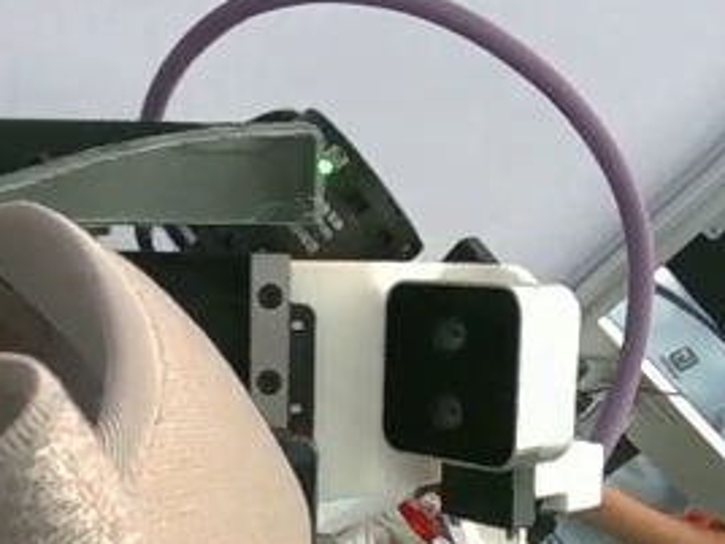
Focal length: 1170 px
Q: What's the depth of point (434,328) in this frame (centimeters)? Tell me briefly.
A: The depth of point (434,328) is 27.4cm.
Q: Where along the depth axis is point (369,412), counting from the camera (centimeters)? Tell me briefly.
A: In camera coordinates, point (369,412) has a depth of 28.5cm.
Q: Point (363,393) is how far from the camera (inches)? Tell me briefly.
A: The camera sees point (363,393) at a depth of 11.2in.
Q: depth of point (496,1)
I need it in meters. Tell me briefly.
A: In this image, the depth of point (496,1) is roughly 0.810m.
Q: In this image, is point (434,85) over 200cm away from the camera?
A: no
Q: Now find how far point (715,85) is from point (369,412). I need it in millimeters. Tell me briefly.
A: The direct distance between point (369,412) and point (715,85) works out to 660mm.
